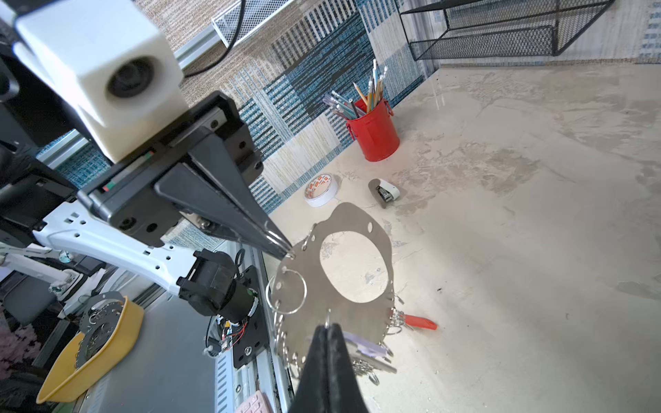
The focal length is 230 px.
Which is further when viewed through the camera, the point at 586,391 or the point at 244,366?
the point at 244,366

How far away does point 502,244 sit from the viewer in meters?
0.306

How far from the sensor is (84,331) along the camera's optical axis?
0.653 m

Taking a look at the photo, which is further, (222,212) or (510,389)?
(510,389)

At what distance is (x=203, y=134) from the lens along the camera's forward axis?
148 mm

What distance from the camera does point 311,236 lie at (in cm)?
14.5

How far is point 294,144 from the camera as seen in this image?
0.696 meters

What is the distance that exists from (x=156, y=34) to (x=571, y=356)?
371mm

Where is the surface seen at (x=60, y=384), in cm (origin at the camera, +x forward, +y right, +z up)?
(55.1, -63.4, -40.0)

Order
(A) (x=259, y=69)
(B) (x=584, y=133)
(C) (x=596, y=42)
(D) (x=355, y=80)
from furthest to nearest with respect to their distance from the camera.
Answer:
(D) (x=355, y=80) → (A) (x=259, y=69) → (C) (x=596, y=42) → (B) (x=584, y=133)

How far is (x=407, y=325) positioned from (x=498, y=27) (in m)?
0.615

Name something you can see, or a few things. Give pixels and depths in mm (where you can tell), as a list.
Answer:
- tape roll (321, 189): 572 mm
- small stapler (384, 191): 454 mm
- red key (420, 321): 295 mm
- key ring (305, 292)

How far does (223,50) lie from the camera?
53.9 cm

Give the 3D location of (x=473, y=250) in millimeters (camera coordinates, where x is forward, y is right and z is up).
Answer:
(320, 203, -59)

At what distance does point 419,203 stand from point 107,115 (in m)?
0.417

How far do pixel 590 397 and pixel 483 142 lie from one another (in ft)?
1.162

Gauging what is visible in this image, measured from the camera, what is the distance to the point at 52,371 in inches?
23.94

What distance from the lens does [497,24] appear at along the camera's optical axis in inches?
20.06
